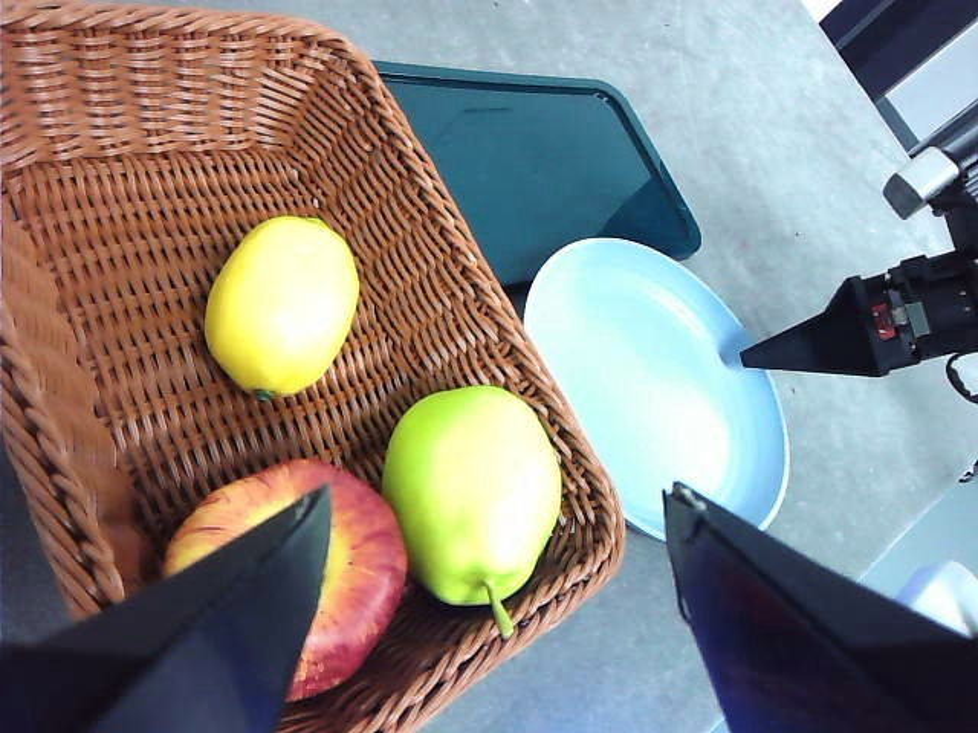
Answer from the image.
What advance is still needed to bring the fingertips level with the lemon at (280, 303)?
Roughly 14.7 cm.
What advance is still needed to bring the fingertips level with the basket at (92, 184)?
Roughly 20.5 cm.
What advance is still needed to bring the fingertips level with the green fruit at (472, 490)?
Roughly 10.8 cm.
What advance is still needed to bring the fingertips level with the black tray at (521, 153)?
Roughly 38.5 cm.
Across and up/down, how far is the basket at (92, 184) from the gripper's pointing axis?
Aligning the claw with the basket at (92, 184) in the gripper frame takes 17.7 cm left and 4.0 cm up.
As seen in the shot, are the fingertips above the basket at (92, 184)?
No.
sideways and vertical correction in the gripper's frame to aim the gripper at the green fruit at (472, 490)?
Move the gripper 1.1 cm left and 5.5 cm down.
